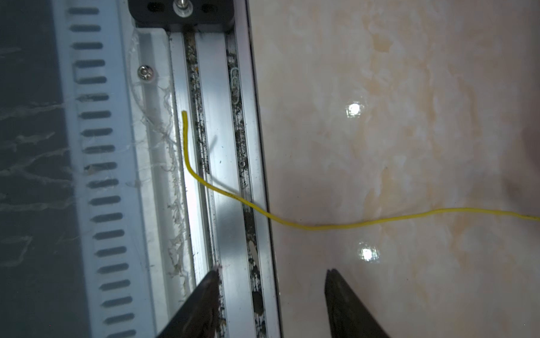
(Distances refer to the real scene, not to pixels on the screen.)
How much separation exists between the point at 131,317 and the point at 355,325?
0.15 meters

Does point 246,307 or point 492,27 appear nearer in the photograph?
point 246,307

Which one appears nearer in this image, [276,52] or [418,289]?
[276,52]

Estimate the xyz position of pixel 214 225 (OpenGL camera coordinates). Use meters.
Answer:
(-0.042, -0.040, -0.152)

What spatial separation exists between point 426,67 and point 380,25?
2.28 inches

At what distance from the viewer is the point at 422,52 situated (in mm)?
185

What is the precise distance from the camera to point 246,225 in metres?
0.16

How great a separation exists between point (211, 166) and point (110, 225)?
7.6 centimetres

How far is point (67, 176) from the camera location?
13.2 cm

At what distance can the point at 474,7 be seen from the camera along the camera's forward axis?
19.5 cm

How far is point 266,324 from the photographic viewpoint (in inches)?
6.30

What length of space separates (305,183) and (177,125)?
0.11 metres

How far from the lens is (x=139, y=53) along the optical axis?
0.459ft

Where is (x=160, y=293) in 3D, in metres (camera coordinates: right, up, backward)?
(-0.077, -0.082, -0.143)

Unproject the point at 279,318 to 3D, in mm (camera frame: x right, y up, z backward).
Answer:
(8, -112, -162)

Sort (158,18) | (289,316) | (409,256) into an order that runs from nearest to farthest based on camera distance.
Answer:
1. (158,18)
2. (289,316)
3. (409,256)

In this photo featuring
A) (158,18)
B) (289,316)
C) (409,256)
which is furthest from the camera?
(409,256)

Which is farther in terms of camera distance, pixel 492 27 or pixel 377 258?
pixel 492 27

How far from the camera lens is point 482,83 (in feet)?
0.65

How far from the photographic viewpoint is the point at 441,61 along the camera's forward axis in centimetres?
18.9

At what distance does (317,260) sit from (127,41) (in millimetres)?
208

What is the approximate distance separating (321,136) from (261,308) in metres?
0.14

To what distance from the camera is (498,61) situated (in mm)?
201
